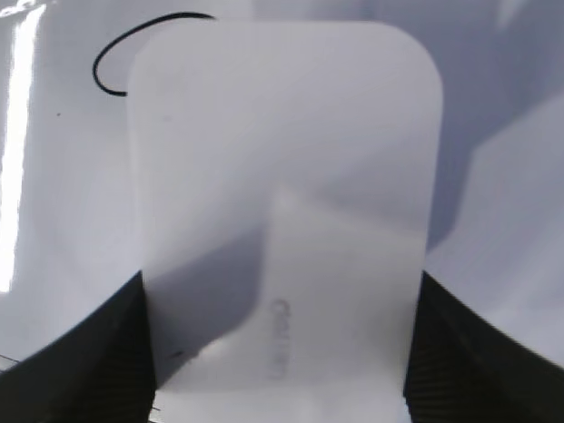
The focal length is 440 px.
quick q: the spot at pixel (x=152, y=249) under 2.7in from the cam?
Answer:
No
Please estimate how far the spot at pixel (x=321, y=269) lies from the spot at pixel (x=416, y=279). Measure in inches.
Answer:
Roughly 0.8in
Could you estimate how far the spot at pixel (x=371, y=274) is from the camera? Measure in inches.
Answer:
Roughly 4.0in
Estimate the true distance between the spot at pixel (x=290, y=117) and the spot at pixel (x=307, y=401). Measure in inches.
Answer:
Roughly 2.8in
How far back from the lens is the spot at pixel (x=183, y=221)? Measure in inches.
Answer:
Roughly 3.8in
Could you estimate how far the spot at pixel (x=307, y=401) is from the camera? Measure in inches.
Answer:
Roughly 4.6in
